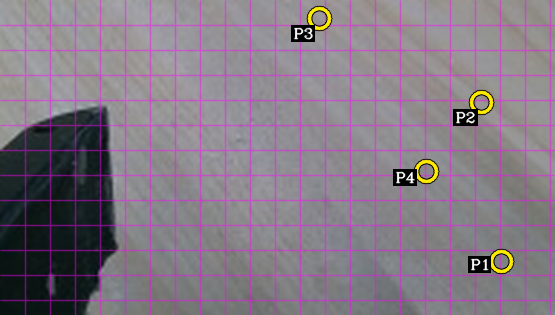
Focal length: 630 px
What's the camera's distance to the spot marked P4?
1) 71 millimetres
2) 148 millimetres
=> 2) 148 millimetres
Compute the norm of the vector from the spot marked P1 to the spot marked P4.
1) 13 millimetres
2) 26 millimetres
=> 2) 26 millimetres
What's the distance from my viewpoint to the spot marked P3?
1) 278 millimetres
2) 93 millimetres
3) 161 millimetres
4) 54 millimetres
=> 3) 161 millimetres
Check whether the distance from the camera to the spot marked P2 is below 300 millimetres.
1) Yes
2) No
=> 1) Yes
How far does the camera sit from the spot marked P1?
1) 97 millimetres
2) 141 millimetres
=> 2) 141 millimetres
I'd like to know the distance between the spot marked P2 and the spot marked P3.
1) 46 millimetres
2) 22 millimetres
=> 1) 46 millimetres
